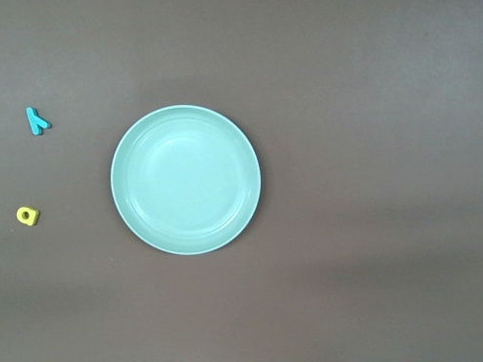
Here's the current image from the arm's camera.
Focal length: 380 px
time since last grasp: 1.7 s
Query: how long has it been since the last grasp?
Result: 1.7 s
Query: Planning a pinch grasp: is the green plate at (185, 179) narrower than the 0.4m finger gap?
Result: Yes.
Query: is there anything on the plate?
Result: no, it's empty
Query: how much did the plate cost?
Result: can't tell from the photo
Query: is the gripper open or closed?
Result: can't tell, no gripper in view
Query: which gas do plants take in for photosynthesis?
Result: carbon dioxide
